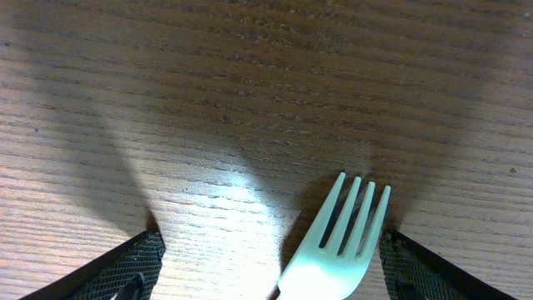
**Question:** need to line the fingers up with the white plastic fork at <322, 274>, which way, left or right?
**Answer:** right

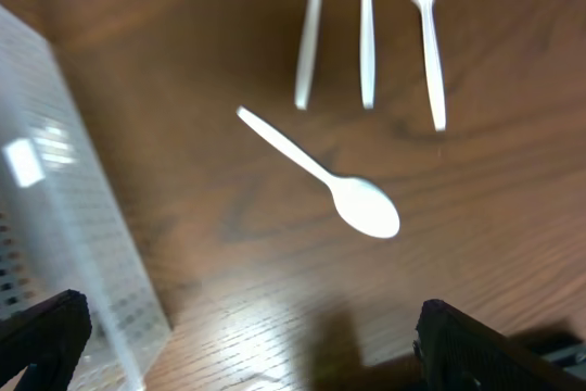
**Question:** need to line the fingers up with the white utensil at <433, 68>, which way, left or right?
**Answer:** right

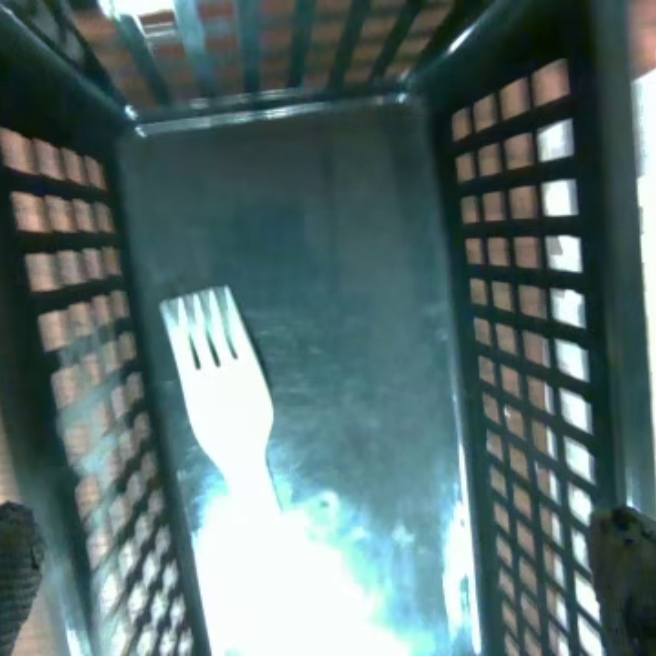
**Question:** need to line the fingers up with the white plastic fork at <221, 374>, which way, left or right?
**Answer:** left

